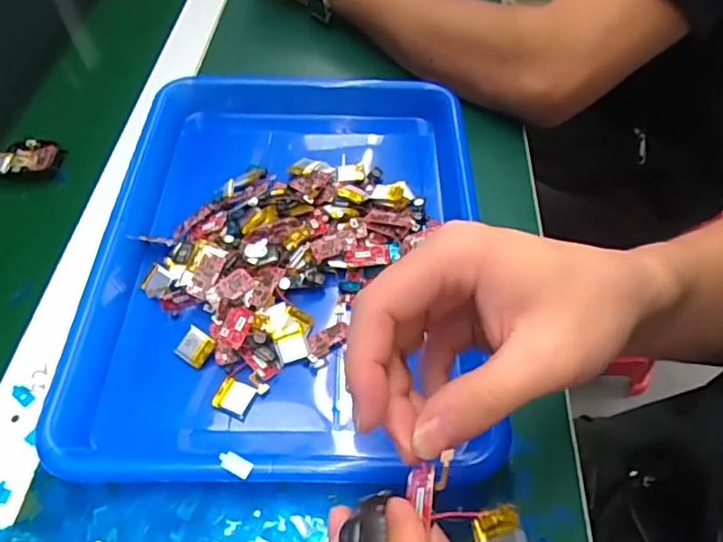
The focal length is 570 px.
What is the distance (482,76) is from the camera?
47.3 centimetres

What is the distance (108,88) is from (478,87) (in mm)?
940

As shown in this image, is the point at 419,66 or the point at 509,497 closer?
the point at 509,497

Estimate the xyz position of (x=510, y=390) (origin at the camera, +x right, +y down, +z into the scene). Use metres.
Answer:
(0.053, 0.043, 0.203)

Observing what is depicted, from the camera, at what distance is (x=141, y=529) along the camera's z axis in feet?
0.965

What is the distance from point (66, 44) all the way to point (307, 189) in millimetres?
968

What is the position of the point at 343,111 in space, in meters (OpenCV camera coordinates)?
(-0.015, -0.136, 0.487)

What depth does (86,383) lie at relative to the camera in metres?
0.335

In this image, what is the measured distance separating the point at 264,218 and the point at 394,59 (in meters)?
0.245

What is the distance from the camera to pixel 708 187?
0.702 meters

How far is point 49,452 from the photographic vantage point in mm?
291

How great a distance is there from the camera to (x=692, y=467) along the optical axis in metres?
0.338

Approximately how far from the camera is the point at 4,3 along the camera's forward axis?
1.039 m

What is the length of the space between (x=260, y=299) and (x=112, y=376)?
0.320ft

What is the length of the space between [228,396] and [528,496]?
17.7 centimetres

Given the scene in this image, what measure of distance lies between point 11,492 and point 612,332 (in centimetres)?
30.9

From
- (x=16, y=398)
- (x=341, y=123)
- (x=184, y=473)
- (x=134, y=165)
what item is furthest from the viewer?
(x=341, y=123)

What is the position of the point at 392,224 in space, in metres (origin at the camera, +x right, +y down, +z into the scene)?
(0.021, -0.032, 0.391)

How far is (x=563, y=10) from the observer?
0.435 meters

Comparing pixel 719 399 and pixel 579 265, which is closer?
pixel 579 265

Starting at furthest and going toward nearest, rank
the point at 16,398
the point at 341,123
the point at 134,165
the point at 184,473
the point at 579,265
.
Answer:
the point at 341,123
the point at 134,165
the point at 16,398
the point at 184,473
the point at 579,265

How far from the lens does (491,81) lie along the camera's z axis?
470 mm

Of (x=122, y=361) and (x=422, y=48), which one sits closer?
(x=122, y=361)
